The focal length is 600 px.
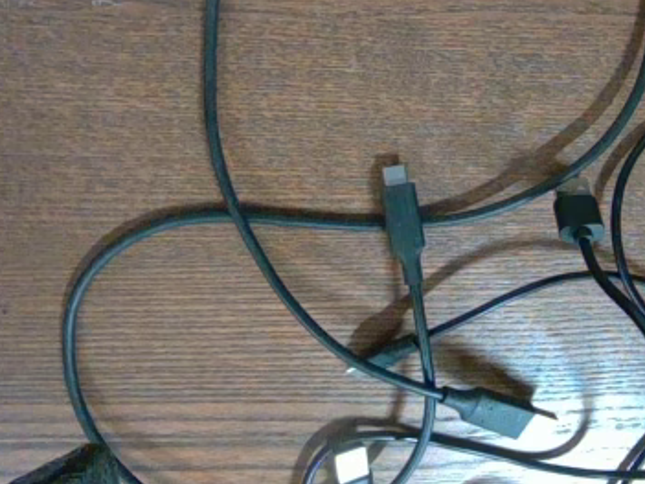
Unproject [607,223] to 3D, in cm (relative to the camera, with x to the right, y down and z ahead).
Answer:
(10.7, -0.7, 21.3)

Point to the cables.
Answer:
[405, 236]

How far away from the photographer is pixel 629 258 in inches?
8.44

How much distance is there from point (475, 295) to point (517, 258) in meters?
0.021

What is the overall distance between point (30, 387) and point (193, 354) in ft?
0.191

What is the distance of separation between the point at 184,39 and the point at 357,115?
6.1 centimetres

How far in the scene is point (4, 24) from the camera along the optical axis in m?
0.205

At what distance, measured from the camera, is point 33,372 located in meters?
0.226

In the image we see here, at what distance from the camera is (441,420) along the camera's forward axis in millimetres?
227

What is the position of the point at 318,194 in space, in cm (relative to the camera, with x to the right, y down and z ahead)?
(0.0, -1.7, 21.2)

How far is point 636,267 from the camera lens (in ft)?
0.705

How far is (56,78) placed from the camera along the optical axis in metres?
0.207

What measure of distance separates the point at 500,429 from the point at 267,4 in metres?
0.169

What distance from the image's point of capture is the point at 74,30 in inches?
8.06

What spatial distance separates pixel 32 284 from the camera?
22.0 cm

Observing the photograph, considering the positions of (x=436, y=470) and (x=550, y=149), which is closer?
(x=550, y=149)

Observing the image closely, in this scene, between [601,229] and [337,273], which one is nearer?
[601,229]
